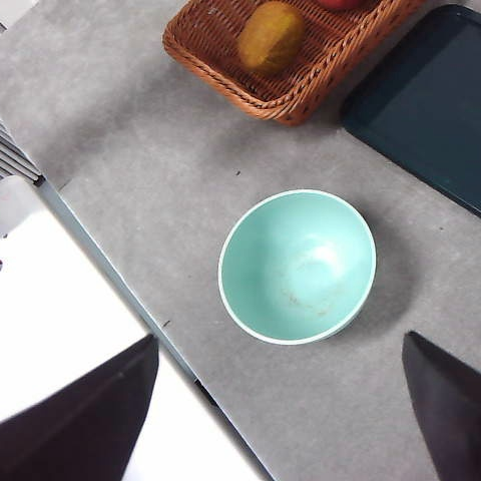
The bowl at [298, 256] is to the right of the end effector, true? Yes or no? yes
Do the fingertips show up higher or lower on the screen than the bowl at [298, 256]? lower
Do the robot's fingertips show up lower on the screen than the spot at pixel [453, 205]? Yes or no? yes
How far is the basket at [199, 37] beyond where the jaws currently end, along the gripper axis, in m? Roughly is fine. 0.43 m
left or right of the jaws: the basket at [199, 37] left
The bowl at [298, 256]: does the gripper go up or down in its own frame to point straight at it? down
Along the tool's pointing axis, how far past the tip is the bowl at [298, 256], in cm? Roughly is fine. 25 cm
